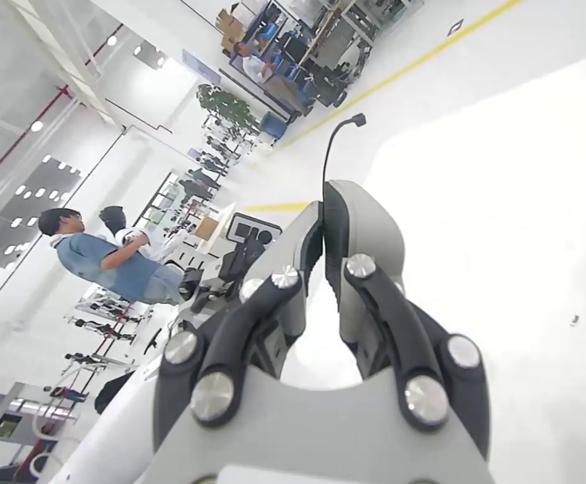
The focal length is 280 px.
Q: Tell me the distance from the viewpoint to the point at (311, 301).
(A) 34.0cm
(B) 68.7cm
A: (B) 68.7cm
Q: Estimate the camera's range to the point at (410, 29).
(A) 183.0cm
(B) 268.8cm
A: (B) 268.8cm
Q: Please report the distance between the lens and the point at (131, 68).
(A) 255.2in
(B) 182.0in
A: (A) 255.2in
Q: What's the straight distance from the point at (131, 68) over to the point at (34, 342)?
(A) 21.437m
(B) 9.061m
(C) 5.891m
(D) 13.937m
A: (C) 5.891m
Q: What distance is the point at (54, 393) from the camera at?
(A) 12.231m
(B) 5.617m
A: (B) 5.617m
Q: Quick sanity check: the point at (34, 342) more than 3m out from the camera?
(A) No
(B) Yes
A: (B) Yes
